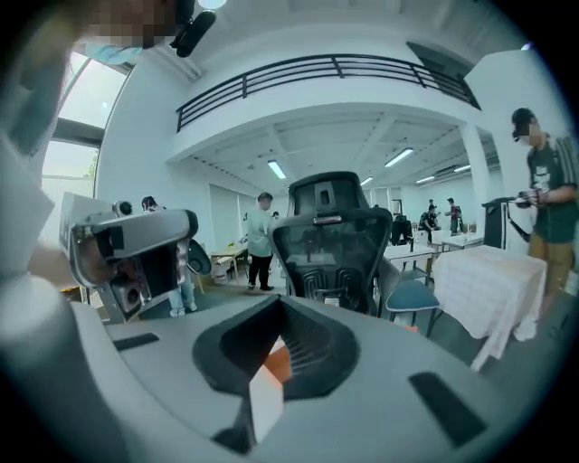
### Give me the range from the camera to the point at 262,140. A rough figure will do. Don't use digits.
two hundred twenty centimetres

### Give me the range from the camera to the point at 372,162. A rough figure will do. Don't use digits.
three hundred twenty centimetres

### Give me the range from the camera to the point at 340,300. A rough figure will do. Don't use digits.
sixty-two centimetres

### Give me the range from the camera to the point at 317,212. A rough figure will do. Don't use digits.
forty-five centimetres

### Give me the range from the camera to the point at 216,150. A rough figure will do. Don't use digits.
two hundred twenty-seven centimetres

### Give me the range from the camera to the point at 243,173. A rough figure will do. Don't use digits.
three hundred fifty-five centimetres

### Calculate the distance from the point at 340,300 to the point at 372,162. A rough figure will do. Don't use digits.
four hundred eight centimetres

